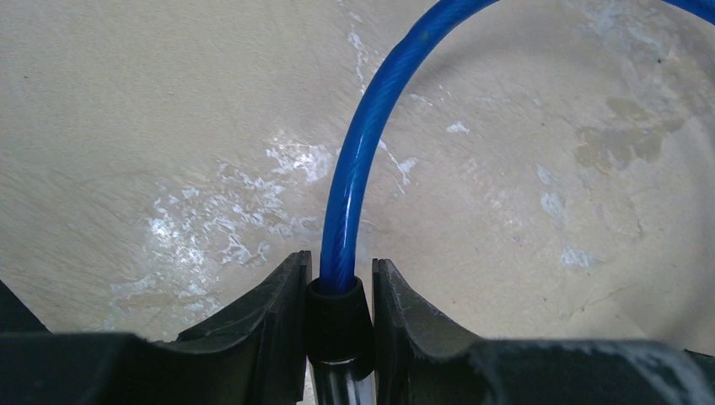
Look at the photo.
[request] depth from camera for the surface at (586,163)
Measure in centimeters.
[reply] 21.7cm
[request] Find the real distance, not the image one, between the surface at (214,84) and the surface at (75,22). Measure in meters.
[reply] 0.076m
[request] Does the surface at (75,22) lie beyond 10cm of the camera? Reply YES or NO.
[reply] YES
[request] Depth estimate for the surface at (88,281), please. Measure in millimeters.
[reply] 188mm
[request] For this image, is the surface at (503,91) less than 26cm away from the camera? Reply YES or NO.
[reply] YES
